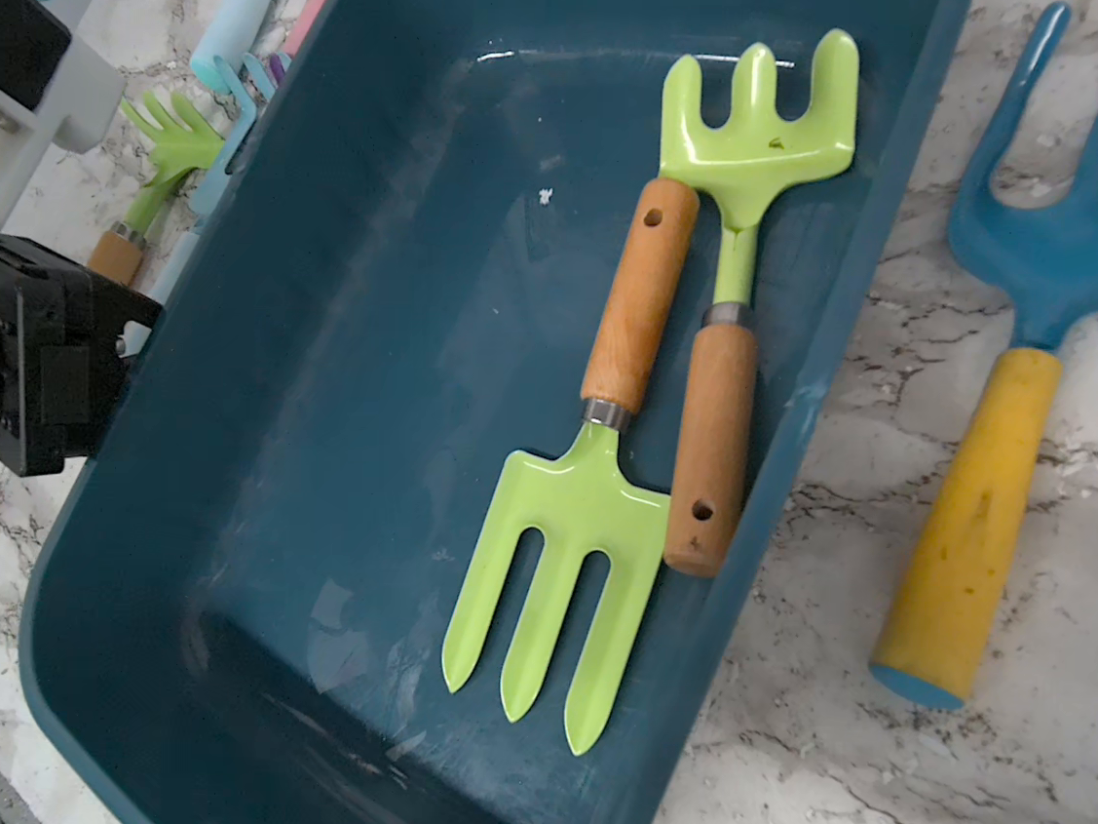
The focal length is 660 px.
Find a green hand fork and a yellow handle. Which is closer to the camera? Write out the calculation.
Green hand fork: at (570, 497), depth ≈ 22.9 cm
Yellow handle: at (934, 635), depth ≈ 17.7 cm
Comparison: 17.7 < 22.9
Answer: yellow handle
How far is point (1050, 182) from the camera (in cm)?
21.9
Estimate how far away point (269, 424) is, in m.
0.297
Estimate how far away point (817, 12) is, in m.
0.238
